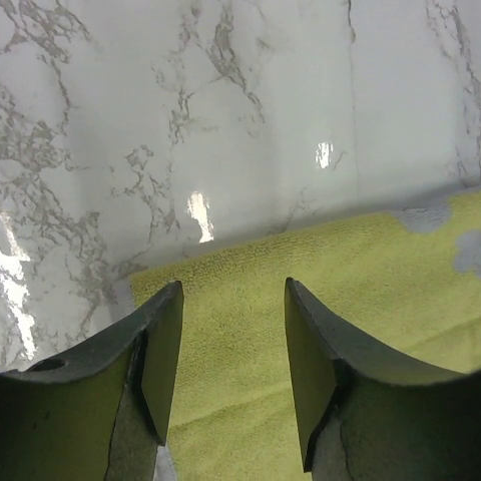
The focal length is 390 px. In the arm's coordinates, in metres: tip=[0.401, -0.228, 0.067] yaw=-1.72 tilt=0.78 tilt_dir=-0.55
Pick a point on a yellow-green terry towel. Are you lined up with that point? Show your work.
Yellow-green terry towel: pixel (409, 275)
Spot straight below the gripper: (197, 263)
Offset right in the image ≈ 0.136 m
Offset up in the image ≈ -0.020 m
Image right, in the arm's axes = (cos(yaw), sin(yaw)) = (cos(-1.72), sin(-1.72)) = (-0.149, -0.989)
Image up, in the arm's axes = (-sin(yaw), cos(yaw)) = (0.989, -0.149)
Move = offset right × image right + offset up × image up = 0.136 × (-0.149, -0.989) + (-0.020) × (0.989, -0.149) = (-0.040, -0.132) m
Goal = tip + move = (0.401, -0.228) + (-0.040, -0.132) = (0.361, -0.360) m
Length of the move = √((-0.040)² + (-0.132)²) = 0.138 m
Lined up (within 0.02 m)? 0.138 ≥ 0.02, so no
